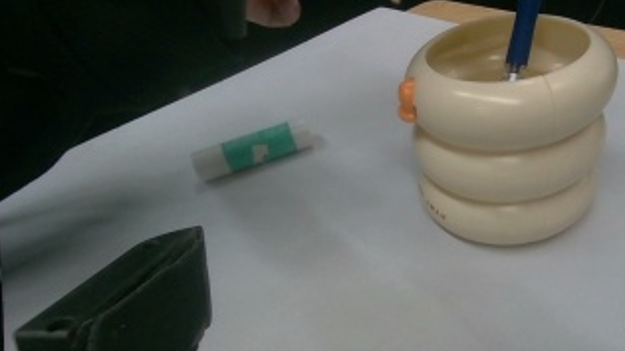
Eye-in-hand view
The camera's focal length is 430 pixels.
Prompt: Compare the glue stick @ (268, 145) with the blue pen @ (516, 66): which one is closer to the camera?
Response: The blue pen.

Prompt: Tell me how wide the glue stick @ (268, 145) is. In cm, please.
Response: About 2.5 centimetres.

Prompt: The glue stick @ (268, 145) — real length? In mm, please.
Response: About 95 millimetres.

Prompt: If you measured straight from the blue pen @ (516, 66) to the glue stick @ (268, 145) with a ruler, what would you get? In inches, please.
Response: About 7.9 inches.

